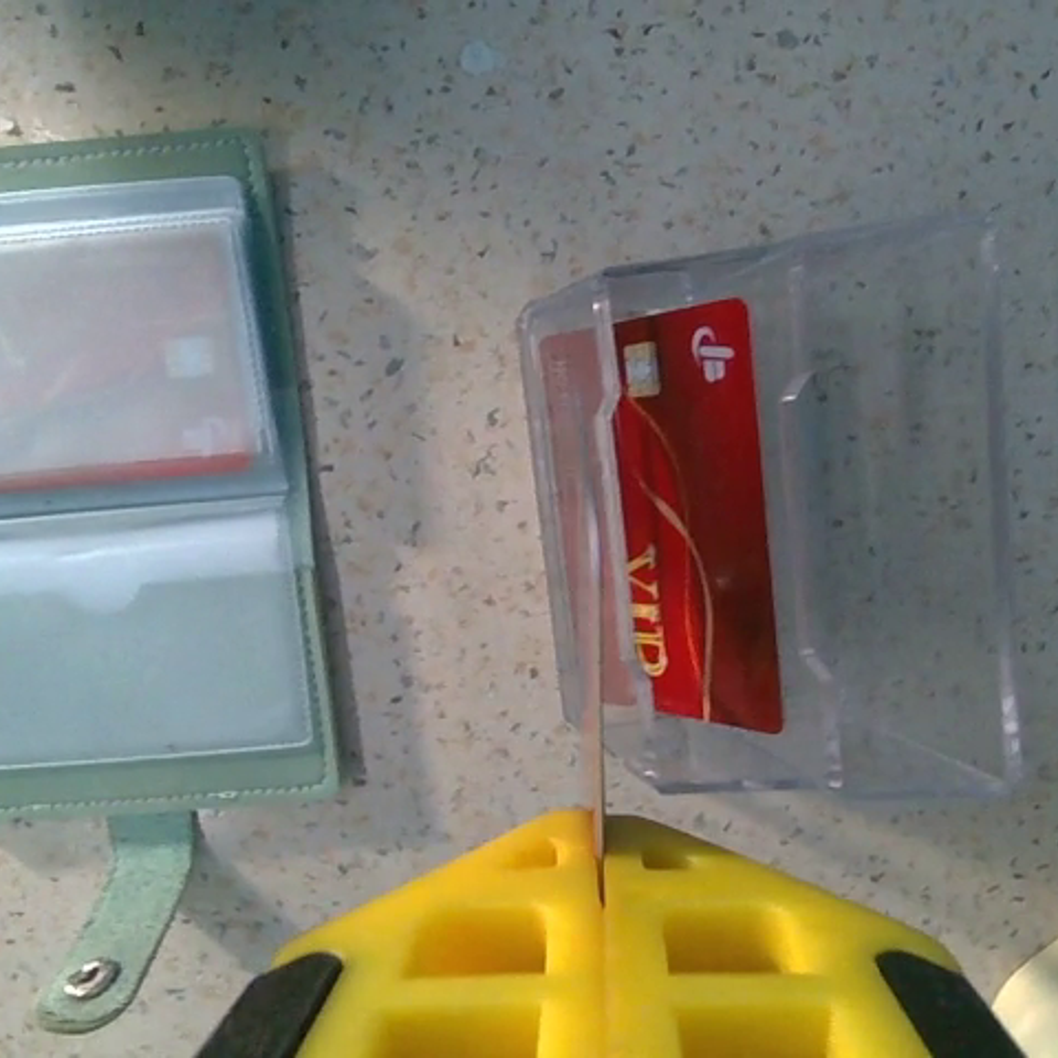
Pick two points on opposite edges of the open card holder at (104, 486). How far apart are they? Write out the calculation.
Physical span: about 18.6 cm
Opposite edges: (59, 146), (145, 968)
Span in the image = sqrt((145 - 59)^2 + (968 - 146)^2) = 826 px
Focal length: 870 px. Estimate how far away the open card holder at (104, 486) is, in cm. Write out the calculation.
Depth = focal length * physical span / span in the image = 870 * 18.6 / 826 = 19.6 cm
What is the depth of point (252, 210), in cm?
19.6
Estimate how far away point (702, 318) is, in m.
0.165
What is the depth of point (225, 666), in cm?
20.8
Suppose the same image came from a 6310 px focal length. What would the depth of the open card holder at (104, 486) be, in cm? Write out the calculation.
Depth = focal length * physical span / span in the image = 6310 * 18.6 / 826 = 142.1 cm
